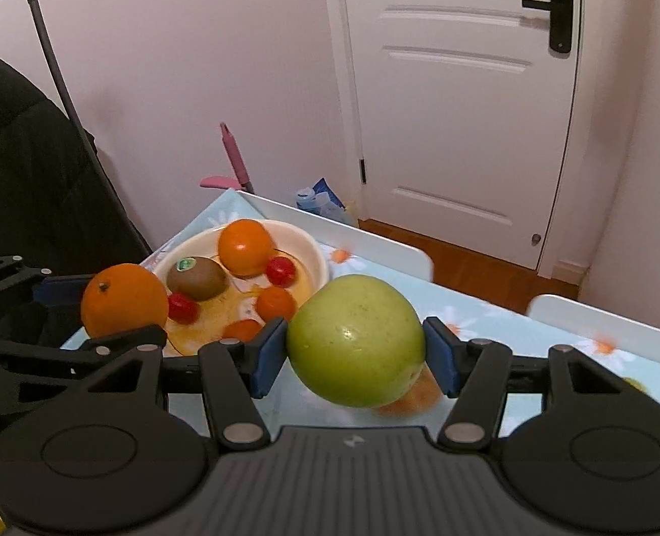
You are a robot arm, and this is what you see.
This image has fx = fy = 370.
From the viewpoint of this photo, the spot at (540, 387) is 8 cm away.
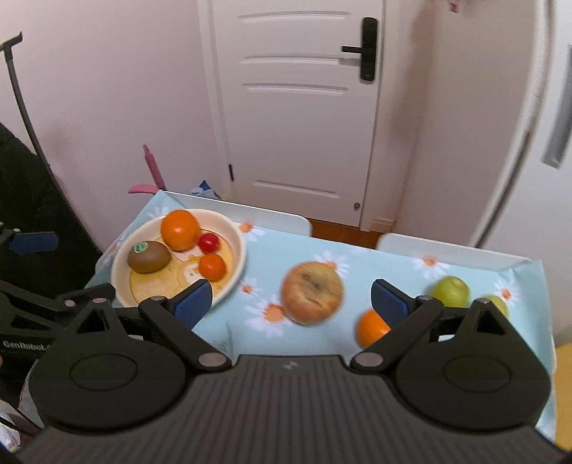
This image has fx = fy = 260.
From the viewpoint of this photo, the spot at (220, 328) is 29 cm away.
